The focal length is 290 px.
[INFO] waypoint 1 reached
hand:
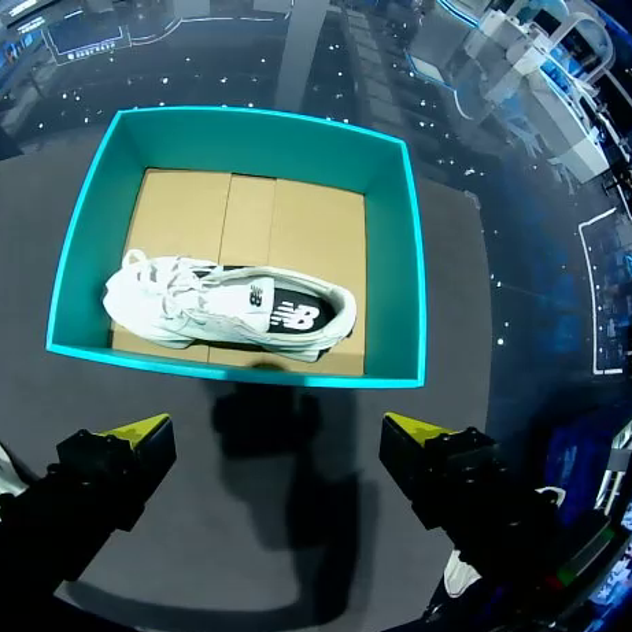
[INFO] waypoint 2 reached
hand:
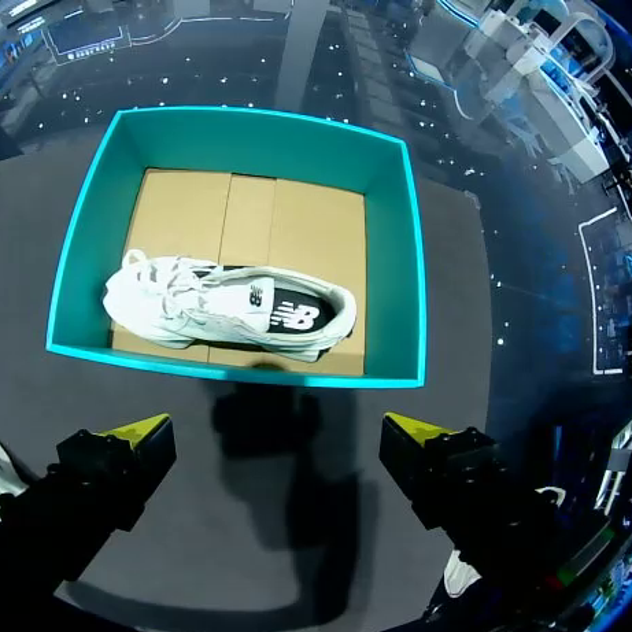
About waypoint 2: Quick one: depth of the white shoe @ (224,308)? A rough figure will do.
Its depth is about 11 in.
